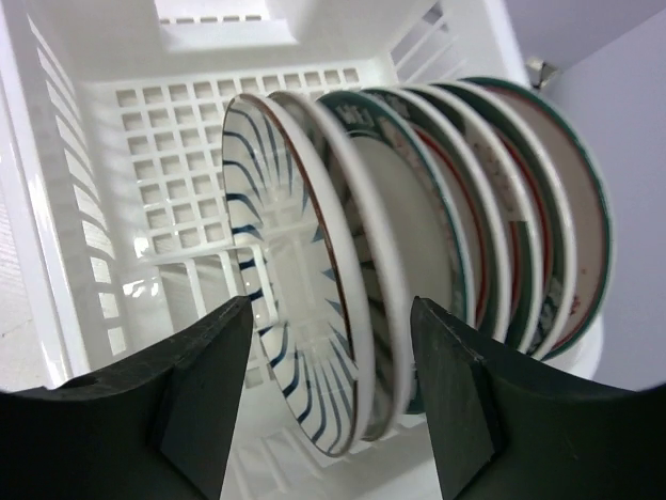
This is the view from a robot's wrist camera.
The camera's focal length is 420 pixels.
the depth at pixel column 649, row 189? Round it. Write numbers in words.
Fifteen inches.
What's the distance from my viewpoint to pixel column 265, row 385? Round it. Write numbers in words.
Thirteen inches.
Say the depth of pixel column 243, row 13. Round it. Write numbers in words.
Fourteen inches.
